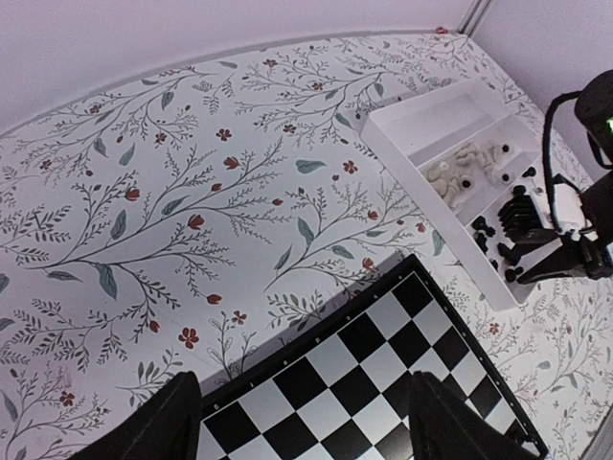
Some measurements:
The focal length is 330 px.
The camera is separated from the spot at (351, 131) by 14.7 in.
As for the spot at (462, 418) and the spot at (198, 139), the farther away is the spot at (198, 139).
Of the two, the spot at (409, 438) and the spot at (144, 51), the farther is the spot at (144, 51).
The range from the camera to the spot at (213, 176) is 12.3 in.
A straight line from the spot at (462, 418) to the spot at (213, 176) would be 11.7 in long.
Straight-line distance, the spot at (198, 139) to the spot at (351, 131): 6.9 in.
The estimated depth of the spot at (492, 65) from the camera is 21.6 in.
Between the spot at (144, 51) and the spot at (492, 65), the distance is 25.3 in.
